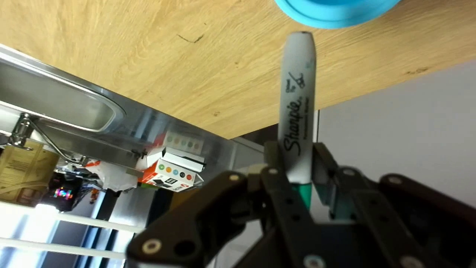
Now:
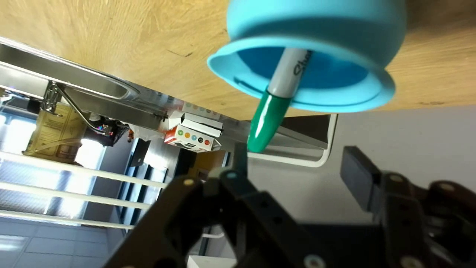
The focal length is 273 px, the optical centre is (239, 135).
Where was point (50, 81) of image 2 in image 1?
[22, 115]
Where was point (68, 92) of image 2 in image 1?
[40, 126]
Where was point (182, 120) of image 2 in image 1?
[163, 154]
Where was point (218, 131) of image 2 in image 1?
[200, 166]
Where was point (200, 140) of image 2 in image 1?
[182, 174]
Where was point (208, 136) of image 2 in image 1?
[190, 171]
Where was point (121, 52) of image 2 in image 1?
[126, 47]
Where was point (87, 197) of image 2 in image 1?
[50, 248]
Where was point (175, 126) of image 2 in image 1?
[155, 161]
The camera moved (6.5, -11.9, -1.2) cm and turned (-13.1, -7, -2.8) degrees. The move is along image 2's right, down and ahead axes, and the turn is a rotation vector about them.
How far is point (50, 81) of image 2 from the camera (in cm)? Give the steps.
Same point in image 1: (22, 115)
Lens distortion: small
With the camera's turn undone = (22, 115) rotated by (13.1, 7, 2.8) degrees = (66, 45)
Shift in y = 45 - 81 = -36 px
Pixels from centre = 45 - 135 = -90 px
Depth = (focal length * move down - pixels from centre * move ahead) / shift = (273 * (-11.9) - (-90) * (-1.2)) / (-36) = (-3248.7 - 108) / (-36) = -3356.7 / (-36) = 93.2 cm
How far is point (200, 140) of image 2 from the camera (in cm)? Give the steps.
Same point in image 1: (182, 174)
Lens distortion: small
With the camera's turn undone = (182, 174) rotated by (13.1, 7, 2.8) degrees = (216, 109)
Shift in y = 109 - 140 = -31 px
Pixels from centre = 109 - 135 = -26 px
Depth = (focal length * move down - pixels from centre * move ahead) / shift = (273 * (-11.9) - (-26) * (-1.2)) / (-31) = (-3248.7 - 31.2) / (-31) = -3279.9 / (-31) = 105.8 cm
